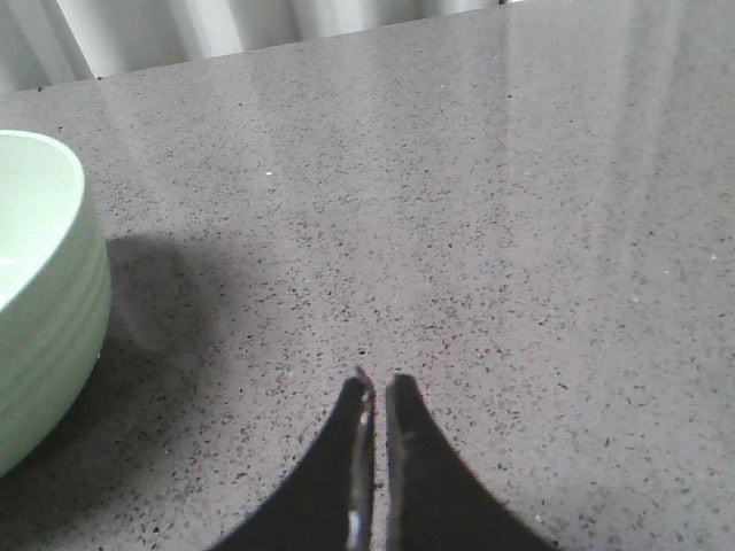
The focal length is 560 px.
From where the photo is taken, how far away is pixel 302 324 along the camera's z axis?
0.28 metres

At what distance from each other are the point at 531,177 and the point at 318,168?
145mm

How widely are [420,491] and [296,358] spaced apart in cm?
20.1

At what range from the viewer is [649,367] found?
236mm

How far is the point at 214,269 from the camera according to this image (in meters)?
0.33

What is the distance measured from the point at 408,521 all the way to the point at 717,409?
0.658 feet

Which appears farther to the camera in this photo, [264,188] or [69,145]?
[69,145]

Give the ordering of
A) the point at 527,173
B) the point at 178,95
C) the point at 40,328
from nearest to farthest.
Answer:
the point at 40,328
the point at 527,173
the point at 178,95

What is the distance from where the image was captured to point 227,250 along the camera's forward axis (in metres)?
0.34

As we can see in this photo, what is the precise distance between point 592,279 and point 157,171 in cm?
31.7

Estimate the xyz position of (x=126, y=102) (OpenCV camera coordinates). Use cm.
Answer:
(-23.1, -15.1, 53.4)

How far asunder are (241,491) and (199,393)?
0.187 feet

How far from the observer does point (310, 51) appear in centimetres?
56.5

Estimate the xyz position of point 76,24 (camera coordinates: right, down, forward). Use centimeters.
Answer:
(-30.0, -24.3, 57.6)

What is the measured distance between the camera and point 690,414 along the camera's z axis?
21.8cm

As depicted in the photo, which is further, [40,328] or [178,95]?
[178,95]

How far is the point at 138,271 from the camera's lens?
1.110 feet

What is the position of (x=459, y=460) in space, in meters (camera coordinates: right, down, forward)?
(0.013, 0.028, 0.081)

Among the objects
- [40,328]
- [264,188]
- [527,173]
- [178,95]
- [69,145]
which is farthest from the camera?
[178,95]

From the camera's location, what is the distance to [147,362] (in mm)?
281

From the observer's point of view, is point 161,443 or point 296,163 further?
point 296,163

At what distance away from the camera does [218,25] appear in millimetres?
585

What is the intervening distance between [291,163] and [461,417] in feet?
0.79
